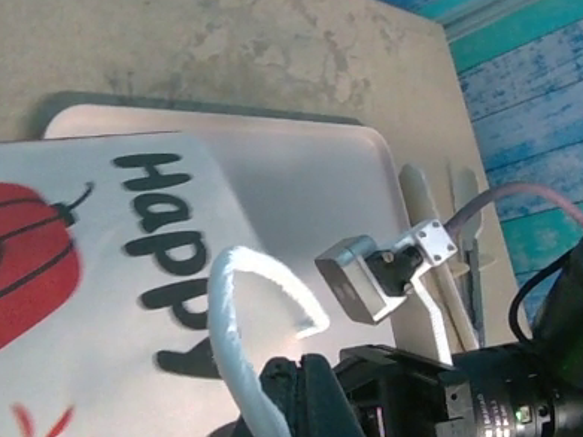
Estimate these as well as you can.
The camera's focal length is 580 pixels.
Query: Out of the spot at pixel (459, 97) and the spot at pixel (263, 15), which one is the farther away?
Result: The spot at pixel (459, 97)
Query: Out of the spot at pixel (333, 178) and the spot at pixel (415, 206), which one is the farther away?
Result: The spot at pixel (415, 206)
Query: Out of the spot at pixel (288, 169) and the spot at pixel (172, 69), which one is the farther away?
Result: The spot at pixel (288, 169)
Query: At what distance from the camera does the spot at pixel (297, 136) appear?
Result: 518 millimeters
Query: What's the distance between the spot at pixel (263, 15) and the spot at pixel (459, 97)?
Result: 403 millimeters
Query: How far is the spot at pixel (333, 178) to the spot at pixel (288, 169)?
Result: 63 millimeters
